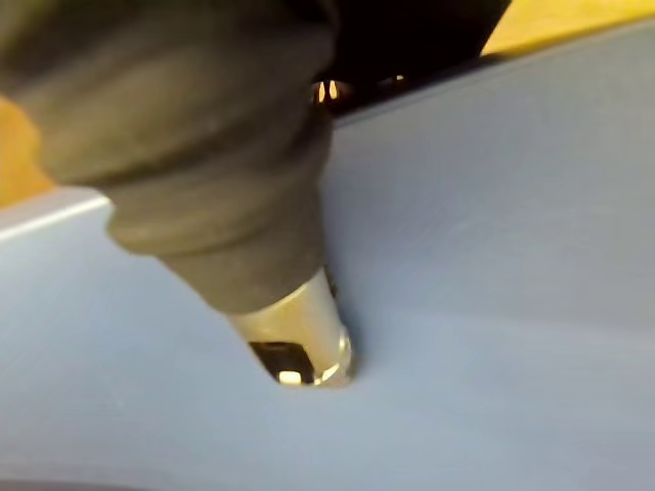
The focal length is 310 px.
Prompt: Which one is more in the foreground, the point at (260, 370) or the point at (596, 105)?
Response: point at (596, 105)

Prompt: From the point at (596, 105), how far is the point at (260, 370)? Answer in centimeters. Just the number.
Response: 21.1

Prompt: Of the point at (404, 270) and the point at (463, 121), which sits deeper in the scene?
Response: point at (404, 270)

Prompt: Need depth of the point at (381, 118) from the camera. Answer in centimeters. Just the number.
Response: 10.7

